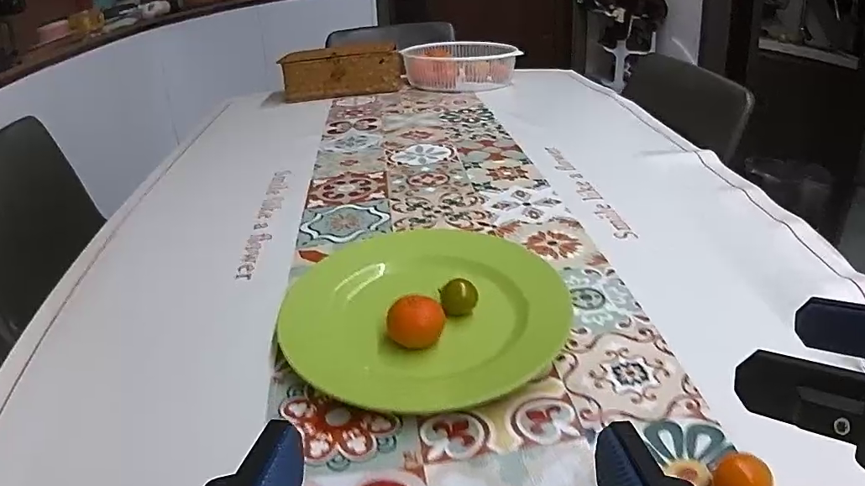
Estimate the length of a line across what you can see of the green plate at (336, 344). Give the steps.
Real span ≈ 21.3 cm
Edges: (278, 321), (570, 321)
Span in the image = 570 - 278 = 292 px
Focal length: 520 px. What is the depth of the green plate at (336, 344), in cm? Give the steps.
Distance = focal length * real span / span in the image = 520 * 21.3 / 292 = 37.9 cm
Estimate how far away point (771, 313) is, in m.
0.39
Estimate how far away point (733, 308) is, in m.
0.40
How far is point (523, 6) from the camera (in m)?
2.22
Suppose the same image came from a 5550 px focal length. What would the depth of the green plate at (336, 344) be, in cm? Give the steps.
Distance = focal length * real span / span in the image = 5550 * 21.3 / 292 = 404.8 cm
